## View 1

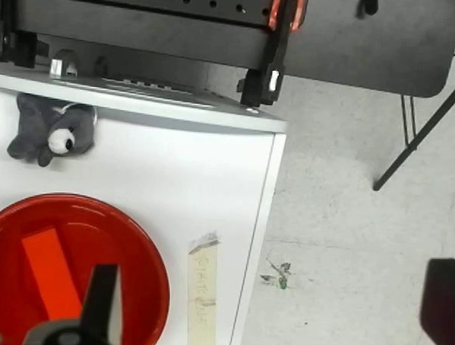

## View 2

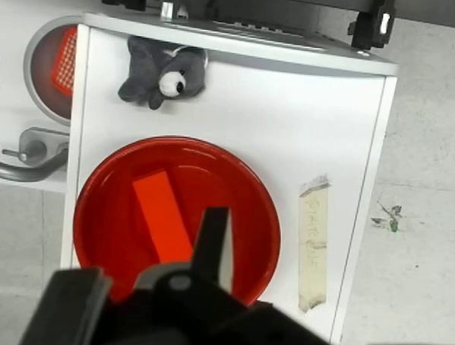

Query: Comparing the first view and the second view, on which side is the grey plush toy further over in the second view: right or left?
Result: right
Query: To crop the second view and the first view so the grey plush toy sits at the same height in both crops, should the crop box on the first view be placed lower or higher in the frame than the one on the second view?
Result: lower
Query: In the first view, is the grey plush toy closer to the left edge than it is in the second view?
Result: yes
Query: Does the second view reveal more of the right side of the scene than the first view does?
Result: no
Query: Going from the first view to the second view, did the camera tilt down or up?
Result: down
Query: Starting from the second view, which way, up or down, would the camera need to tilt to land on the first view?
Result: up
